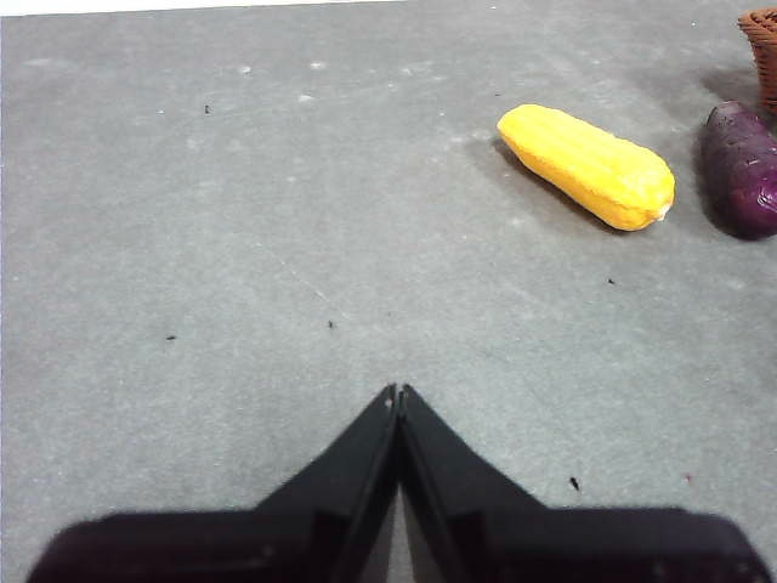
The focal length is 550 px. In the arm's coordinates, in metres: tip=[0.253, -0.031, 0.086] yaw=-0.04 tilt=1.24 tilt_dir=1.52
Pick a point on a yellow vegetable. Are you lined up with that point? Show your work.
Yellow vegetable: pixel (608, 173)
Spot straight below the gripper: (394, 558)
Offset right in the picture ≈ 0.118 m
Offset up in the picture ≈ 0.190 m
Picture right, in the arm's axes = (cos(yaw), sin(yaw)) = (cos(-0.04), sin(-0.04)) = (0.999, -0.040)
Picture up, in the arm's axes = (-sin(yaw), cos(yaw)) = (0.040, 0.999)
Move = offset right × picture right + offset up × picture up = 0.118 × (0.999, -0.040) + 0.190 × (0.040, 0.999) = (0.125, 0.185) m
Goal = tip + move = (0.253, -0.031) + (0.125, 0.185) = (0.378, 0.154) m
Length of the move = √(0.125² + 0.185²) = 0.223 m
Lined up (within 0.02 m)? 0.223 ≥ 0.02, so no
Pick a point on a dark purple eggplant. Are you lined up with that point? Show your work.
Dark purple eggplant: pixel (737, 145)
Spot straight below the gripper: (394, 558)
Offset right in the picture ≈ 0.207 m
Offset up in the picture ≈ 0.228 m
Picture right, in the arm's axes = (cos(yaw), sin(yaw)) = (cos(-0.04), sin(-0.04)) = (0.999, -0.040)
Picture up, in the arm's axes = (-sin(yaw), cos(yaw)) = (0.040, 0.999)
Move = offset right × picture right + offset up × picture up = 0.207 × (0.999, -0.040) + 0.228 × (0.040, 0.999) = (0.216, 0.219) m
Goal = tip + move = (0.253, -0.031) + (0.216, 0.219) = (0.469, 0.188) m
Length of the move = √(0.216² + 0.219²) = 0.308 m
Lined up (within 0.02 m)? 0.308 ≥ 0.02, so no
